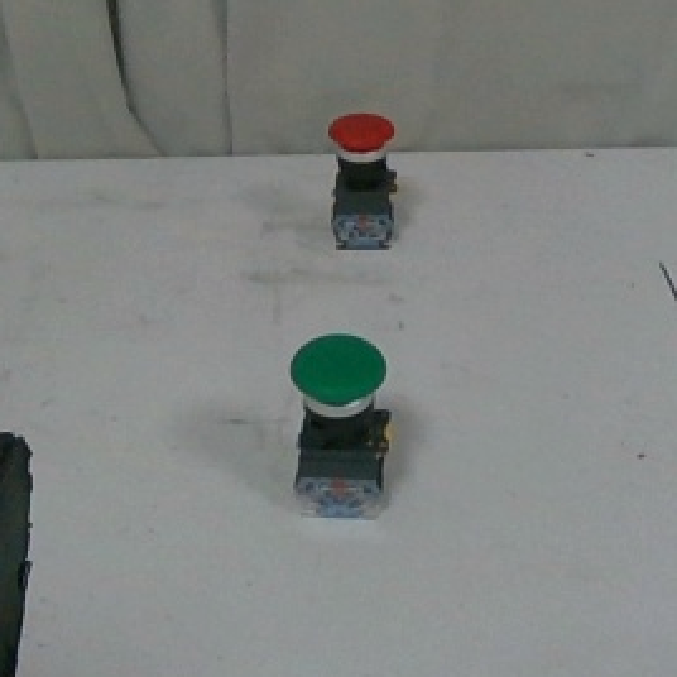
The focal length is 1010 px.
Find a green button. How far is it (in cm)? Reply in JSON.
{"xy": [337, 370], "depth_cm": 39.6}
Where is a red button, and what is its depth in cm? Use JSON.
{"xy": [359, 135], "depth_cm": 57.4}
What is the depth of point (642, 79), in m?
0.663
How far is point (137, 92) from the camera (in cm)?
67.3
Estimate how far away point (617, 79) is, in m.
0.663
